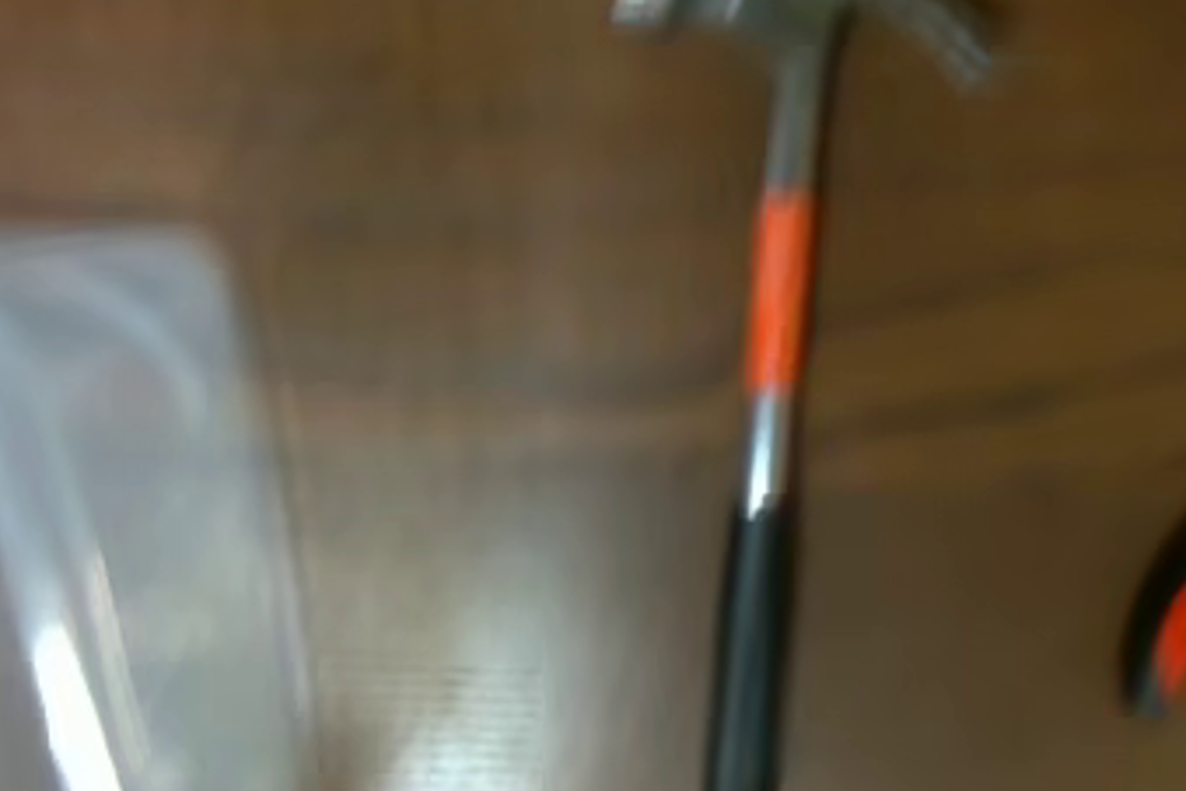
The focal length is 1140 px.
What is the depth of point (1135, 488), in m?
0.24
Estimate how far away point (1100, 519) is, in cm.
24.4
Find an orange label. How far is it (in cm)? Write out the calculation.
Position in the image: (785, 211)
Edge pixels: (773, 391), (787, 196)
Size in pixels = sqrt((787 - 773)**2 + (391 - 196)**2) = 196 px
True size ~ 3.5 cm
Distance from the camera = focal length * true size / size in pixels = 1140 * 3.5 / 196 = 20.4 cm
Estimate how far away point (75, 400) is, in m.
0.22
